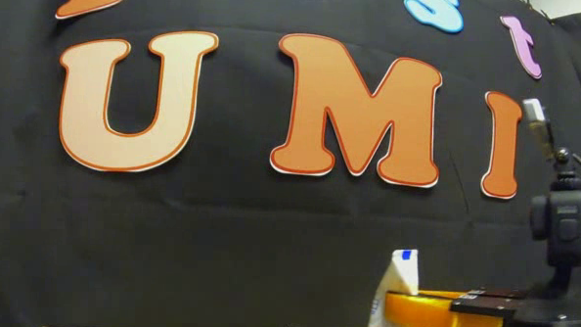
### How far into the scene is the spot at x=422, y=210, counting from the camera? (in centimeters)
68.4 centimeters

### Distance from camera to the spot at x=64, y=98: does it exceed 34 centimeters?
Yep

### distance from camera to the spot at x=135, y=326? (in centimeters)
52.0 centimeters

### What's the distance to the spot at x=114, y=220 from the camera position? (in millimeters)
528 millimeters

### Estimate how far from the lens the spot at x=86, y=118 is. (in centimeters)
52.7 centimeters

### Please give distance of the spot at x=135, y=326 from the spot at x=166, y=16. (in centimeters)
77.3 centimeters

